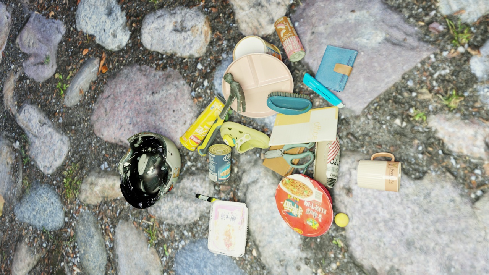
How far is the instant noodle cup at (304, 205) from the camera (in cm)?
103.8
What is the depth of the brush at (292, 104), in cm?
110.5
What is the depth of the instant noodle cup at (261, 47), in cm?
117.8
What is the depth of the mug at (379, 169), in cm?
98.3
